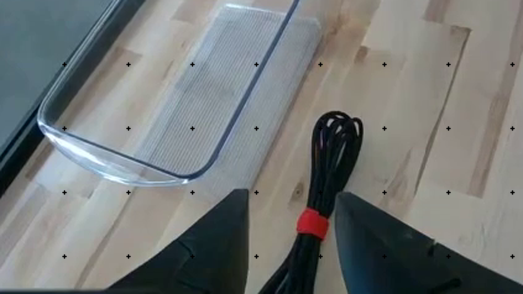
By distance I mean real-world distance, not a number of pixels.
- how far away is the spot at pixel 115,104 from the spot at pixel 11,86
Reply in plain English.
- Estimated: 65.1 inches.
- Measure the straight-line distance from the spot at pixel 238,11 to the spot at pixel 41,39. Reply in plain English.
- Close to 69.4 inches.
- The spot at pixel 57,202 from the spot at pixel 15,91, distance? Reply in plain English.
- Best guess: 64.6 inches.
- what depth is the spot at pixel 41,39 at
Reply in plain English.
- It's 72.3 inches away.
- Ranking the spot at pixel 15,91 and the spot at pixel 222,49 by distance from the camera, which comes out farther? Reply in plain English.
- The spot at pixel 15,91.
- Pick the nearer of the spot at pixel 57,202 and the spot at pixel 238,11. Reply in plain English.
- The spot at pixel 57,202 is closest.
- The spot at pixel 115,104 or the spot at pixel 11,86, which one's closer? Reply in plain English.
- The nearer one is the spot at pixel 115,104.
